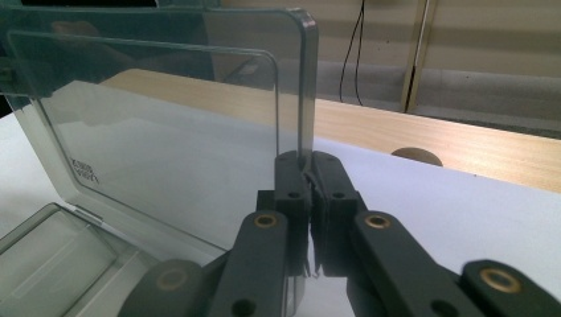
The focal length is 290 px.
How far from the surface at (454, 161) is the surface at (503, 15)?
Options: 57.2 centimetres | 29.4 centimetres | 111.2 centimetres | 15.1 centimetres
111.2 centimetres
What depth would a depth sensor at the camera report for the surface at (480, 281)?
Options: 3.6 centimetres | 5.2 centimetres | 7.5 centimetres
5.2 centimetres
Let me know the depth of the surface at (420, 27).
Options: 79.0 centimetres | 116.2 centimetres
116.2 centimetres
Along the viewing direction, how far away is the surface at (482, 50)?
Options: 112.4 centimetres | 279.5 centimetres | 177.2 centimetres | 71.3 centimetres
112.4 centimetres
Does the gap between the lens and the surface at (503, 15) exceed 240 centimetres?
Options: No | Yes
No
The surface at (482, 50) to the surface at (547, 152), how far?
Options: 109.0 centimetres | 163.6 centimetres
109.0 centimetres
Judging from the image, how far is the surface at (420, 27) from the surface at (480, 281)?
Options: 239.0 centimetres | 135.1 centimetres
135.1 centimetres
